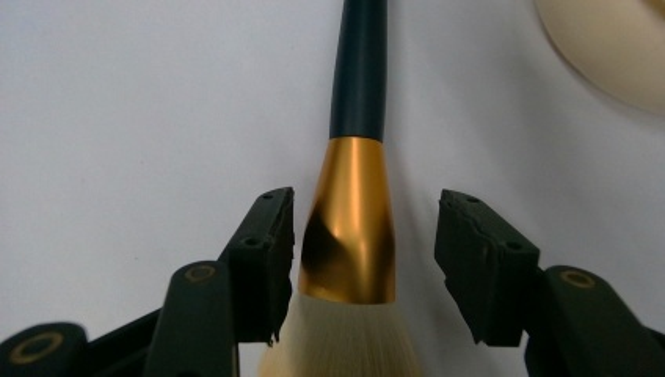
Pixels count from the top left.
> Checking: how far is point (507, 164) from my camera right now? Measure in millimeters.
Around 107 mm
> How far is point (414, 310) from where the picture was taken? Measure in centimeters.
Around 11 cm
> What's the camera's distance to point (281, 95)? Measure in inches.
Around 5 in
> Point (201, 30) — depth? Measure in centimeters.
Around 12 cm
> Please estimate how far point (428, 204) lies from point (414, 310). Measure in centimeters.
Around 3 cm
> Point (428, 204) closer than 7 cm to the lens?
No
